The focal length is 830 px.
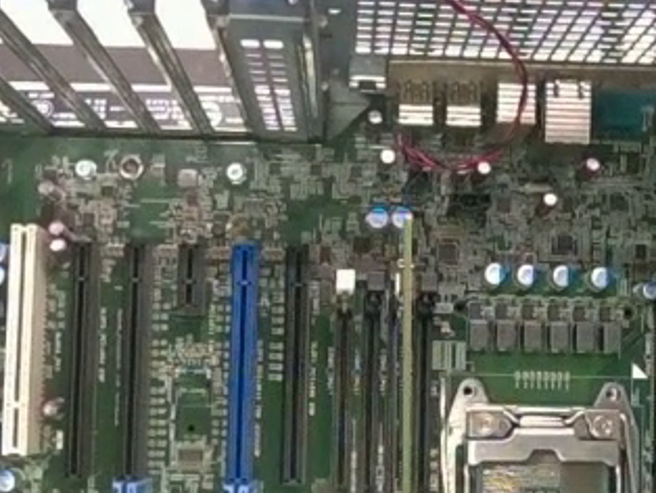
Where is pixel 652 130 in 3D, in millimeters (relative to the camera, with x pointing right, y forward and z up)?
(130, 331, 46)

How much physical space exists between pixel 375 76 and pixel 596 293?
119 millimetres

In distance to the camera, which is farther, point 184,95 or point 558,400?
point 558,400

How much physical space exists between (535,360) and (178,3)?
0.183 m

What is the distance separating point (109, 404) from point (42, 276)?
2.15 inches

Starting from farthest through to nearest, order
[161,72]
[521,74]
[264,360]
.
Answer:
[264,360], [521,74], [161,72]

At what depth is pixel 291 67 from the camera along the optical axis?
0.848 feet

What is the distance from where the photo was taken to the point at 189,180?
1.084ft

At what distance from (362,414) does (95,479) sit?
0.346 feet

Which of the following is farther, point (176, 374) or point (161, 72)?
point (176, 374)

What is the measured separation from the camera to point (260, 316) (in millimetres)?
320

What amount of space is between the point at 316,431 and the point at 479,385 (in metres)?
0.065

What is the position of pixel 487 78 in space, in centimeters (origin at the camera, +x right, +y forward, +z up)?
(5.8, 30.7, 6.0)

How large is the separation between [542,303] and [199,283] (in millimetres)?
133

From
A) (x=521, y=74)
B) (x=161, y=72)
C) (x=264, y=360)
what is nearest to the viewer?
(x=161, y=72)

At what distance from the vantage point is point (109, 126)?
323mm

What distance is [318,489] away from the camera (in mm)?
308

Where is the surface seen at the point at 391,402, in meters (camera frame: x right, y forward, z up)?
(0.025, 0.312, -0.060)

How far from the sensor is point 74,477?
303 mm

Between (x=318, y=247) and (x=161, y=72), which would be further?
(x=318, y=247)

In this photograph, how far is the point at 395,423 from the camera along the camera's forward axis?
31.0 centimetres

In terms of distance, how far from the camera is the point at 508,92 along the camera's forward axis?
30.5cm

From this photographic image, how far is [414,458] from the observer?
12.07 inches
